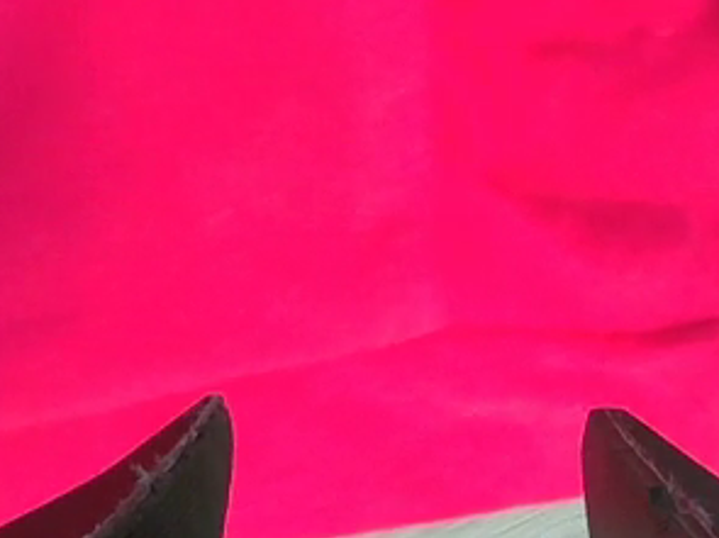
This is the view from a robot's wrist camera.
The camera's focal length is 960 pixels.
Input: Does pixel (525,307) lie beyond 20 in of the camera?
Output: Nope.
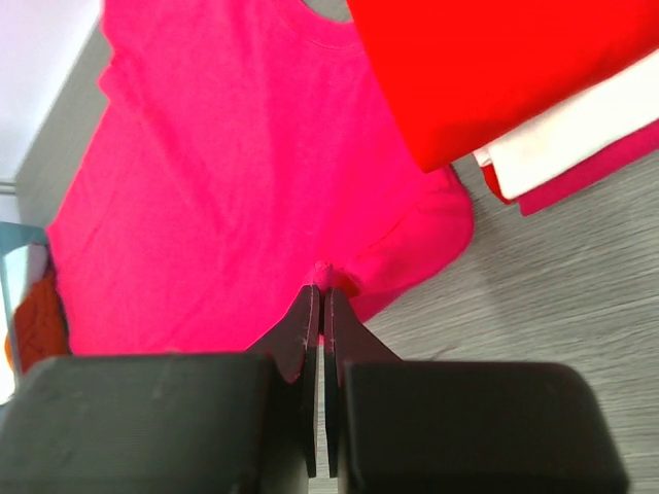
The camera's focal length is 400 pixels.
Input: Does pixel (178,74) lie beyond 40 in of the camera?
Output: Nope.
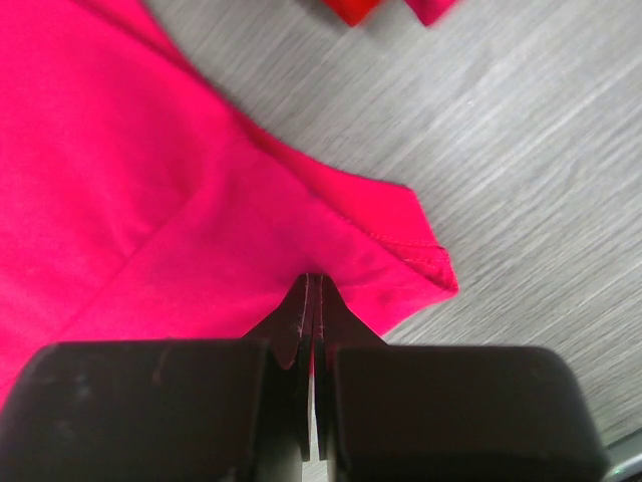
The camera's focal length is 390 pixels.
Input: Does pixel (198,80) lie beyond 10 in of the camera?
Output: Nope.
